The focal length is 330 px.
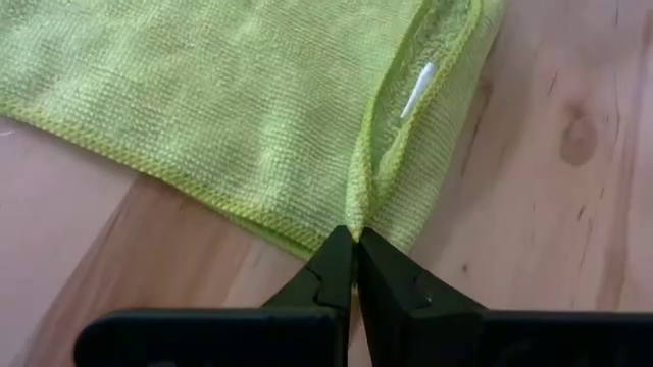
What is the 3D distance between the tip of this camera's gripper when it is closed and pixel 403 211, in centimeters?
1.9

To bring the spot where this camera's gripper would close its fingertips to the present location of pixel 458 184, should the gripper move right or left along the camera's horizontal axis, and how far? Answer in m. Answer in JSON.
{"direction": "right", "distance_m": 0.039}

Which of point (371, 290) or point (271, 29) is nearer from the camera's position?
point (371, 290)

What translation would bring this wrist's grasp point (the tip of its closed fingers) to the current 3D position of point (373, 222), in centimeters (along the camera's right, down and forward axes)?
(0.5, -0.7, 0.0)

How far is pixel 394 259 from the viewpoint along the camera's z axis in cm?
8.0

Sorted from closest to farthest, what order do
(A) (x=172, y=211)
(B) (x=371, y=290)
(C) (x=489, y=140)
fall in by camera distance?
(B) (x=371, y=290)
(A) (x=172, y=211)
(C) (x=489, y=140)

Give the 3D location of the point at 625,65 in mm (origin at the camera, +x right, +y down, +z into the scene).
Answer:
(146, -59, 160)

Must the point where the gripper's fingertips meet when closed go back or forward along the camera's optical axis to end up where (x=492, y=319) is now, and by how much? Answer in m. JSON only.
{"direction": "back", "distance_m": 0.074}

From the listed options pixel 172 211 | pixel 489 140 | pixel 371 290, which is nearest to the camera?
pixel 371 290

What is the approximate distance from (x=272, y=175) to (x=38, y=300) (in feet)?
0.240

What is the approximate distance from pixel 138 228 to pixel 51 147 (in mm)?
37

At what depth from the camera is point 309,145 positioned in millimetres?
112

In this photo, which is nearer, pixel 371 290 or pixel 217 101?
pixel 371 290

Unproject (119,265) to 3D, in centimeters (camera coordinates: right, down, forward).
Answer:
(-6.1, 2.3, 9.6)

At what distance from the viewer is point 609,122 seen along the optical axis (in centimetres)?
15.0

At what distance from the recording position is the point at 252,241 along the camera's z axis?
0.346ft

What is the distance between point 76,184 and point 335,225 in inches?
3.15

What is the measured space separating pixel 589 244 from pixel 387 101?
10.1 cm

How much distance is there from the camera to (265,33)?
0.122 m

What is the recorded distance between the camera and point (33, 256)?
92 millimetres

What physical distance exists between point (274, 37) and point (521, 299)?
13.3cm

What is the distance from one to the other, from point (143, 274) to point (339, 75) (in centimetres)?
9.3

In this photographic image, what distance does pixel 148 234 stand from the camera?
0.326 feet

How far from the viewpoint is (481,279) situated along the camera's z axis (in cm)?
11.9

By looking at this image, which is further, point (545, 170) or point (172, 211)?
point (545, 170)

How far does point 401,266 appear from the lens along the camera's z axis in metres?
0.076

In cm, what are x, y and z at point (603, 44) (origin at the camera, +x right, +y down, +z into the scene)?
(13.5, -7.0, 16.1)
